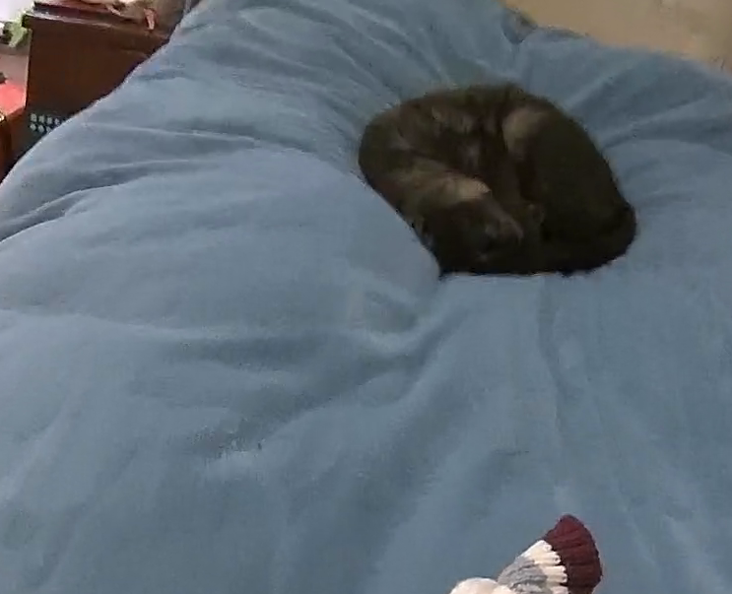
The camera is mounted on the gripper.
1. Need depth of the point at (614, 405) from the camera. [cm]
44.7 cm
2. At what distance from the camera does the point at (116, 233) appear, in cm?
47.4 cm
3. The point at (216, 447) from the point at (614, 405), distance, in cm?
25.2 cm
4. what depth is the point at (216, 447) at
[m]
0.337 m
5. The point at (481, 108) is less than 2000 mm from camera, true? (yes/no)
Yes
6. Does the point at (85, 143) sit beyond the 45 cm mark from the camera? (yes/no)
Yes
